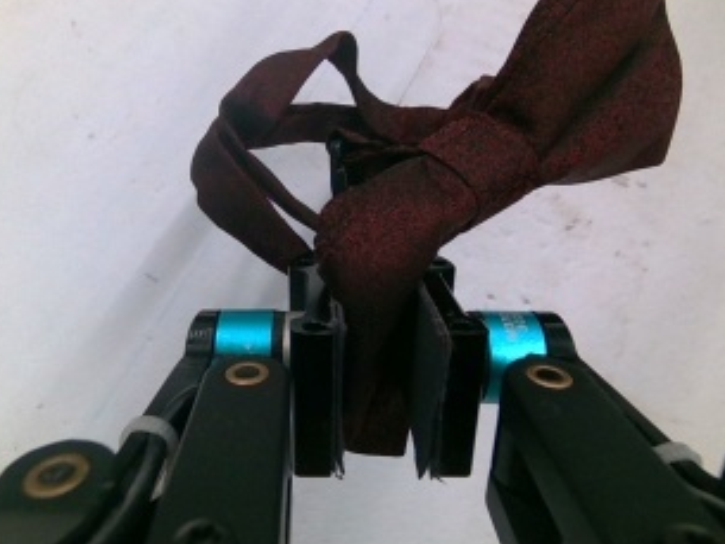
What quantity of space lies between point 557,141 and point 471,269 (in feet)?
0.399

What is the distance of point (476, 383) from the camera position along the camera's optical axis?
0.074 metres

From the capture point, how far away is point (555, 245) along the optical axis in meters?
0.220

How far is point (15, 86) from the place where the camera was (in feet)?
0.700

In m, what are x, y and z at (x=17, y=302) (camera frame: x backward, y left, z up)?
(-0.185, 0.132, -0.012)

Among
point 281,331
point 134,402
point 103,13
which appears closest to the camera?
point 281,331

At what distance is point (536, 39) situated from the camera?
9.0 centimetres

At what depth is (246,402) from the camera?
0.208ft

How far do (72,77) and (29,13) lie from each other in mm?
44

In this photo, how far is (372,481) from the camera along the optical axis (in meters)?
0.183

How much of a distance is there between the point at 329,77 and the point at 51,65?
0.412 ft

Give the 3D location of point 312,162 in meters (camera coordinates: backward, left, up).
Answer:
(-0.219, 0.022, 0.047)

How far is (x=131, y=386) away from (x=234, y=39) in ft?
0.528

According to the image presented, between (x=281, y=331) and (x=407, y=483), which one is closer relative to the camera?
(x=281, y=331)

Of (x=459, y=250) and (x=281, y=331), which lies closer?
(x=281, y=331)

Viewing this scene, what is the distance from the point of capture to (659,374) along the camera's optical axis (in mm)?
208

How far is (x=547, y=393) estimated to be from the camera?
0.218 feet
